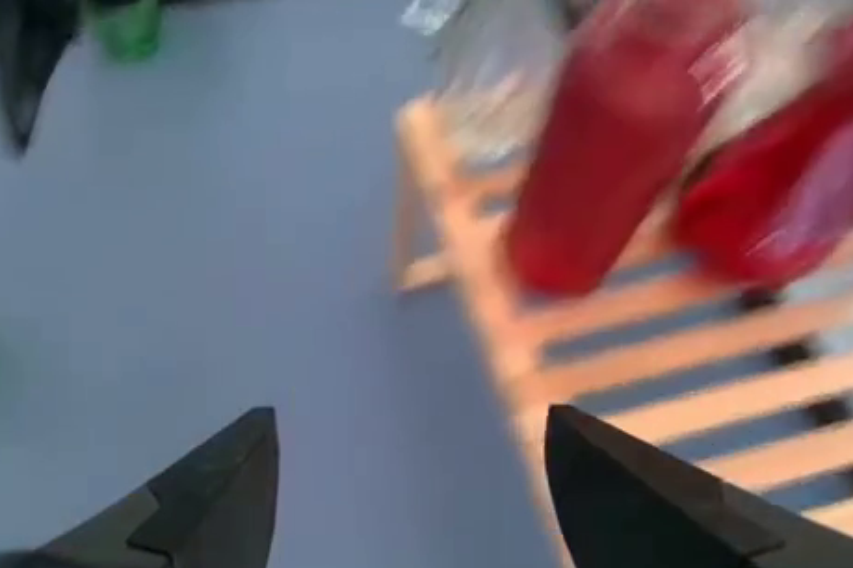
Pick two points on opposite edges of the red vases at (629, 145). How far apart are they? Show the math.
Actual span ≈ 4.6 cm
Edge pixels: (547, 117), (682, 164)
Span in pixels = √((682 − 547)² + (164 − 117)²) = 143 px
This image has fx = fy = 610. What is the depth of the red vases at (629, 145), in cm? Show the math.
Distance = focal length × actual span / span in pixels = 610 × 4.6 / 143 = 19.6 cm
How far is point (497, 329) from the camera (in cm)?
26.6
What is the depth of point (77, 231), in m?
0.503
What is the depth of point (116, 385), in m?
0.440
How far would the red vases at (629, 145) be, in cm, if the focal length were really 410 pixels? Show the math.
Distance = focal length × actual span / span in pixels = 410 × 4.6 / 143 = 13.2 cm
